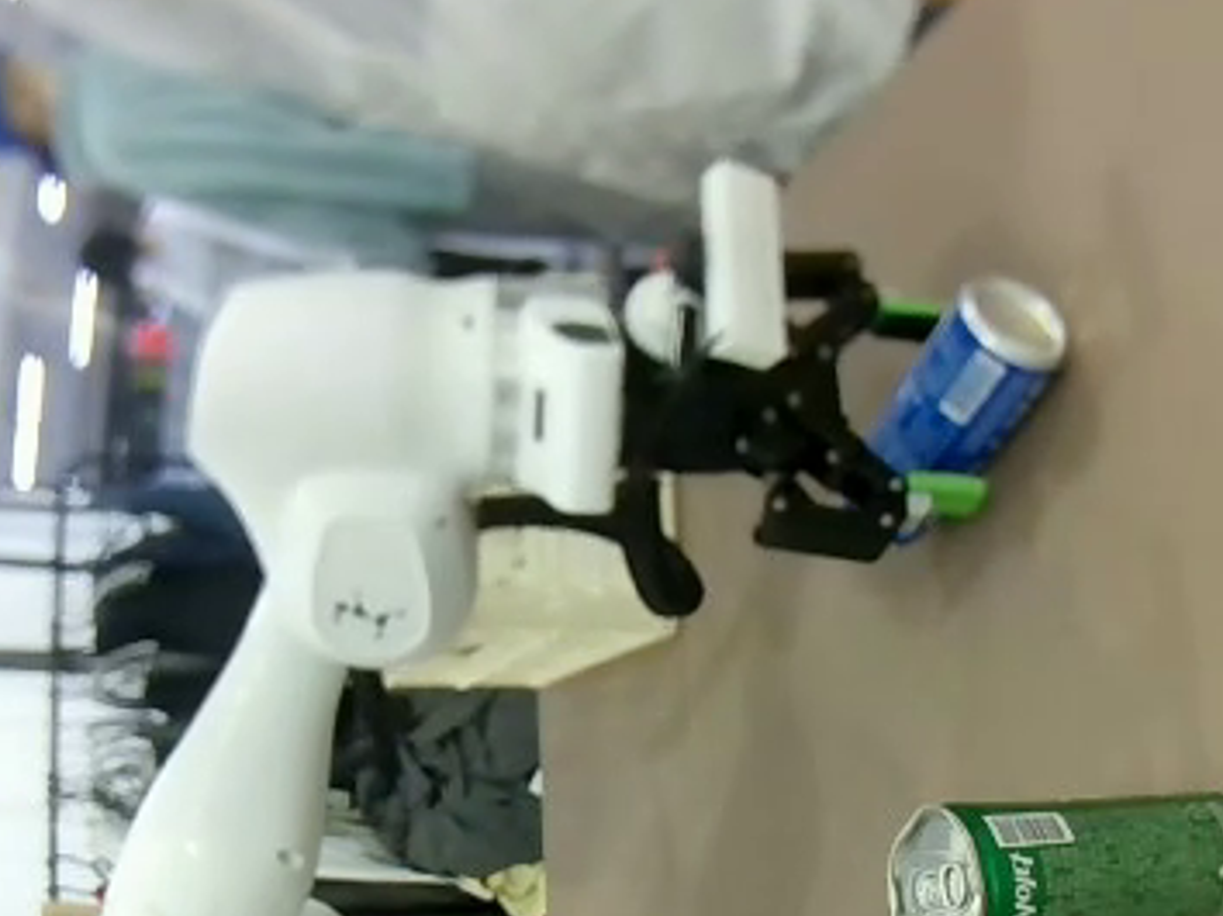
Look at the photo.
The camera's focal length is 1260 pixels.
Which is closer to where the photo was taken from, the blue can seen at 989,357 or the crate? blue can
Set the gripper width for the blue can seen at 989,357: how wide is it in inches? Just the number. 2
